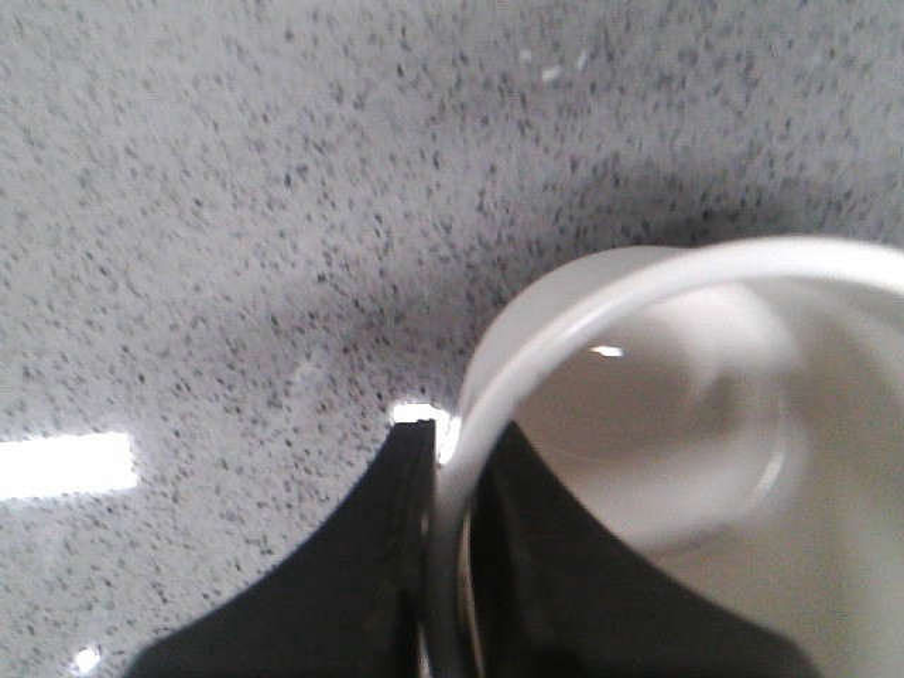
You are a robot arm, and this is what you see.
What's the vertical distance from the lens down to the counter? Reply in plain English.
It's 18.5cm up.
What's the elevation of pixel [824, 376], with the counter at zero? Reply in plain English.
Its height is 1.6cm.
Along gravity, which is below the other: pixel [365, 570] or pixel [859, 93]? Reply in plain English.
Pixel [859, 93] is lower.
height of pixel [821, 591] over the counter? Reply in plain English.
It's 2.9cm up.
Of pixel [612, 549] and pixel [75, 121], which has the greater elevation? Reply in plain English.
Pixel [612, 549] is higher.
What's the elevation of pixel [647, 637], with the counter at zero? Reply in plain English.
It's 12.4cm up.
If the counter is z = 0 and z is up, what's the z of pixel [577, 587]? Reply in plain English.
Its height is 11.6cm.
